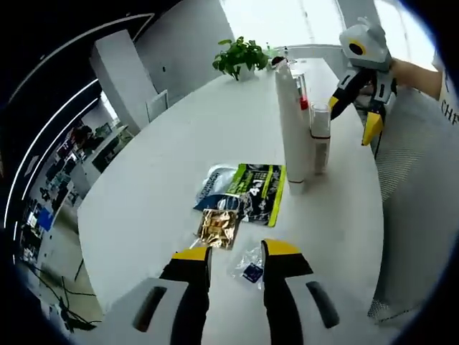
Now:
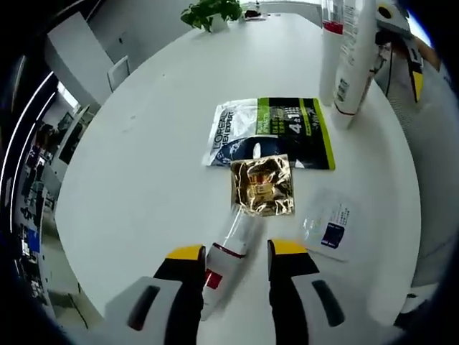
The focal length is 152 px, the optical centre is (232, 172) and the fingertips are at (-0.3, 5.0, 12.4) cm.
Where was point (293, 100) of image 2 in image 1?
[265, 167]
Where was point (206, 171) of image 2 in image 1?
[190, 212]
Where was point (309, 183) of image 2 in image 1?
[249, 232]
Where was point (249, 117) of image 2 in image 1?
[227, 178]
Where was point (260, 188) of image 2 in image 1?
[215, 229]
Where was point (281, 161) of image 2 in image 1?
[234, 214]
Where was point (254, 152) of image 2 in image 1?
[219, 205]
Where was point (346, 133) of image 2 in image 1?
[298, 197]
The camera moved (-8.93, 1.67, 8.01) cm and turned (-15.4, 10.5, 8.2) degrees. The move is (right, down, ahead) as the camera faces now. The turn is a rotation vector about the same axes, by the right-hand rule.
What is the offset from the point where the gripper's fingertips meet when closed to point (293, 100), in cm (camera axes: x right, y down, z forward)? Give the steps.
Match in image 1: (265, 167)
Lens distortion: too large to triangulate
Depth by eye ≈ 19.9 cm
Right of the camera ≈ 9.2 cm
Down from the camera ≈ -10.9 cm
From the fingertips = (right, down, depth) − fingertips = (9.2, -10.9, 19.9) − (-0.3, 5.0, 12.4) = (9.5, -15.9, 7.5) cm
Is that point where the fingertips would close? no
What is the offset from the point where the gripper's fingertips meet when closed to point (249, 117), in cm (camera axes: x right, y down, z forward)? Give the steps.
Match in image 1: (227, 178)
Lens distortion: small
Corrected for the turn = (227, 178) rotated by (15.4, -10.5, -8.2) degrees = (196, 139)
Shift in x = 196 − 249 = -53 px
Pixels from centre = 196 − 232 = -36 px
Depth = (focal length × move right − pixels from centre × move ahead) ÷ shift = (152 × (-8.93) − (-36) × 8.01) ÷ (-53) = (-1357.36 − (-288.36)) ÷ (-53) = -1069 ÷ (-53) = 20.2 cm
Right of the camera ≈ 2.3 cm
Down from the camera ≈ -7.6 cm
From the fingertips = (right, down, depth) − fingertips = (2.3, -7.6, 20.2) − (-0.3, 5.0, 12.4) = (2.6, -12.6, 7.8) cm
Is that point where the fingertips would close? no
